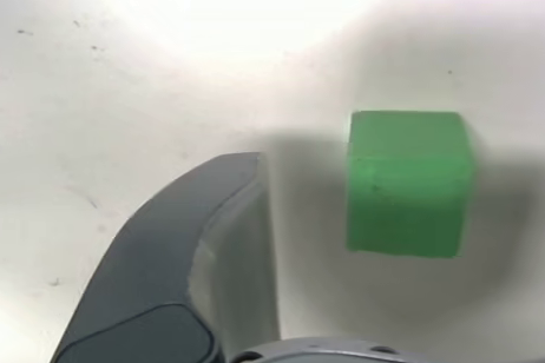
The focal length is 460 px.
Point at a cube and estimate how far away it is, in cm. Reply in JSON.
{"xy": [412, 166], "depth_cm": 14.7}
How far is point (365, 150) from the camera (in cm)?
15.5
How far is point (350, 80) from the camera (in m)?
0.176
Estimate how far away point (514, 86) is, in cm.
16.5
